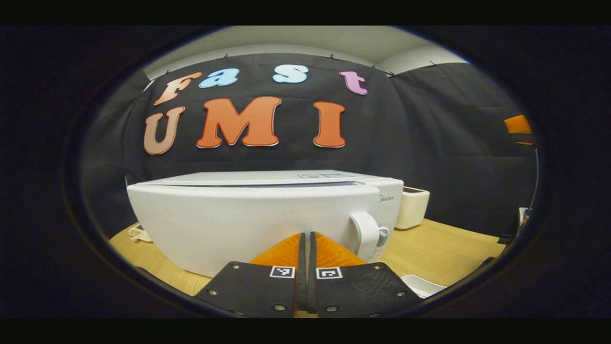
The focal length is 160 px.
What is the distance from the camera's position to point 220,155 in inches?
24.25

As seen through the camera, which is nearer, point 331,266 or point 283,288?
point 283,288

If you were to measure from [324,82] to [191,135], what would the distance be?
792 mm

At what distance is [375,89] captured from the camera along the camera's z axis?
0.81m

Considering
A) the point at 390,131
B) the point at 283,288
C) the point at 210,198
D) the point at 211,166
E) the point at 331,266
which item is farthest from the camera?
the point at 390,131

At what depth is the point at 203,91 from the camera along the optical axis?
1.876ft

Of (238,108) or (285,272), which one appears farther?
(238,108)

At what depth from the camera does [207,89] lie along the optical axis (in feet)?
1.90

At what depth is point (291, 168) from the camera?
70.5 centimetres

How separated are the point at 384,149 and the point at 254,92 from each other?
0.79m

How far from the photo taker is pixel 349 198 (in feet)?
0.48

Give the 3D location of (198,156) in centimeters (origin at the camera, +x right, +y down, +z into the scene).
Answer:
(-50.4, -9.8, 58.6)

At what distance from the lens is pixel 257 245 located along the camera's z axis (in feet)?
0.43

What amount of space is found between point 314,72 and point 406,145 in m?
0.76

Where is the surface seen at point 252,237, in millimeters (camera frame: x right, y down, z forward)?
(-51, 68, 130)

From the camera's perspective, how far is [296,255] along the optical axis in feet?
0.32

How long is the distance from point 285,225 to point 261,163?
1.886 ft
